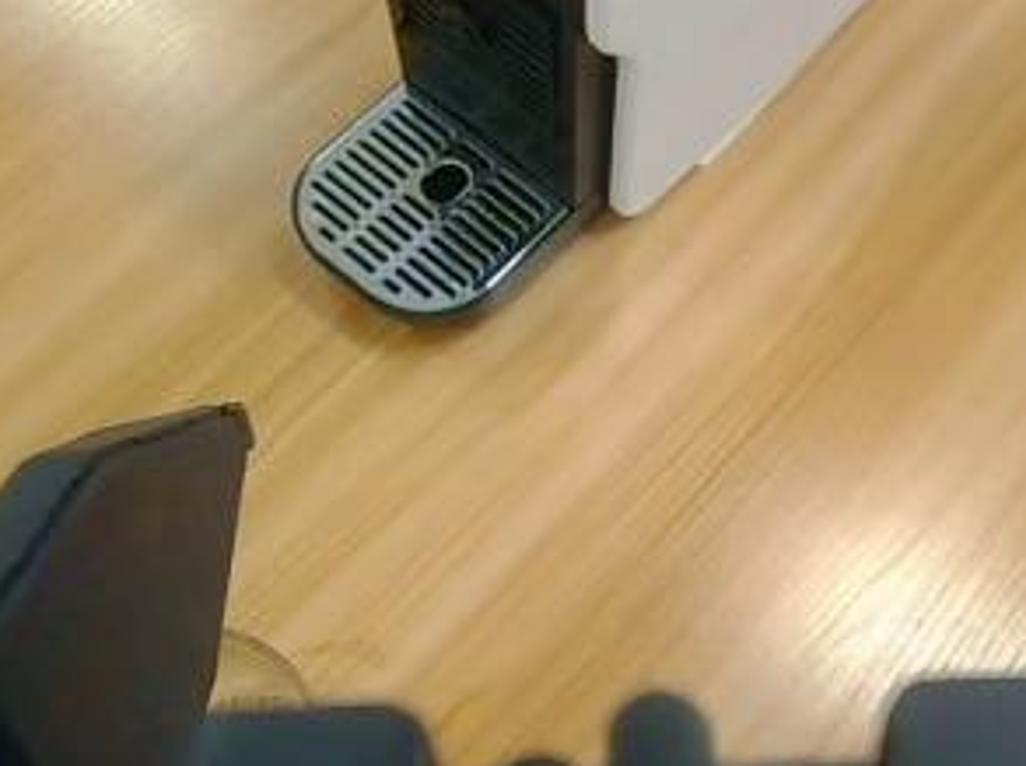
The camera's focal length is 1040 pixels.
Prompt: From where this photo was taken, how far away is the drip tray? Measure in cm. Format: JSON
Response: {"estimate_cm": 37}

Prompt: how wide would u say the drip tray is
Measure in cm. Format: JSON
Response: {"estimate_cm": 8}

